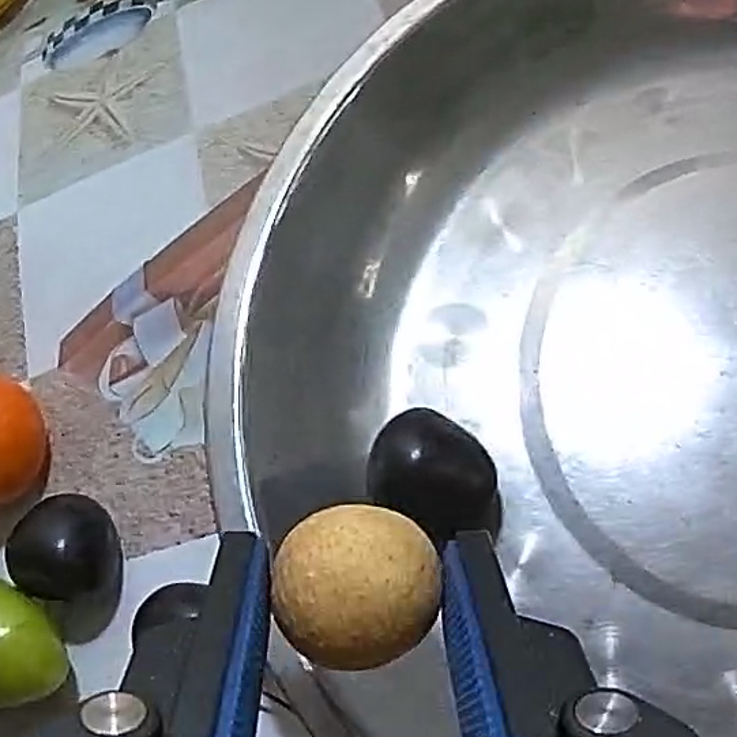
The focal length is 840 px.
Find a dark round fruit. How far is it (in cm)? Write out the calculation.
Pixel: (429, 466)
Edges: (377, 436), (498, 522)
Apparent size = √((498 - 377)² + (522 - 436)²) = 148 px
True size ≈ 3.1 cm
Depth = focal length × true size / apparent size = 840 × 3.1 / 148 = 17.6 cm
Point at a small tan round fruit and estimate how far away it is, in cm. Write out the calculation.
Pixel: (353, 571)
Edges: (356, 504), (356, 669)
Apparent size = 669 - 504 = 165 px
True size ≈ 2.4 cm
Depth = focal length × true size / apparent size = 840 × 2.4 / 165 = 12.2 cm
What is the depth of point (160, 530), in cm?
20.3
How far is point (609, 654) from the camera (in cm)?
15.7
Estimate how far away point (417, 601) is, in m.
0.113
